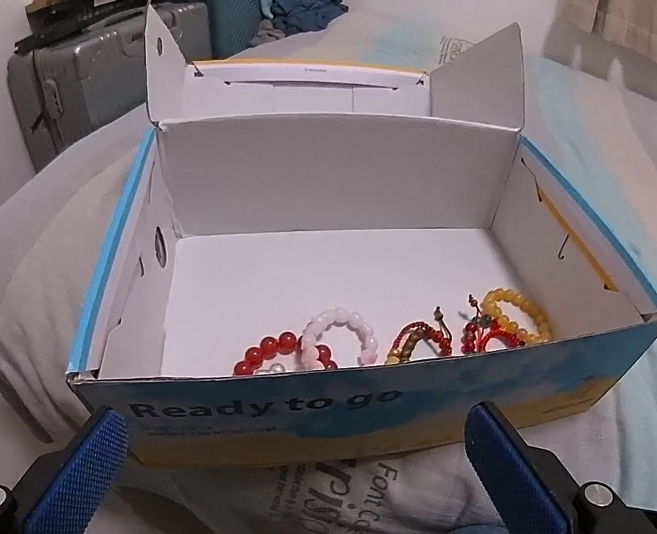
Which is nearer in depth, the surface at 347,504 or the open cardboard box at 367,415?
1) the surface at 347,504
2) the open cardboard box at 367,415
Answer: 2
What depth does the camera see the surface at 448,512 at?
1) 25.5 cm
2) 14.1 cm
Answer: 1
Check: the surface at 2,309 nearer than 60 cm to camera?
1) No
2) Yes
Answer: 2
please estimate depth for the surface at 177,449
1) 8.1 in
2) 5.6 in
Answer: 1
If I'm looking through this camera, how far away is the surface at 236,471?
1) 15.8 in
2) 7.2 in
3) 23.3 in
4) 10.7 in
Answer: 4
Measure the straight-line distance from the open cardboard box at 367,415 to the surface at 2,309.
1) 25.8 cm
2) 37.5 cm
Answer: 2
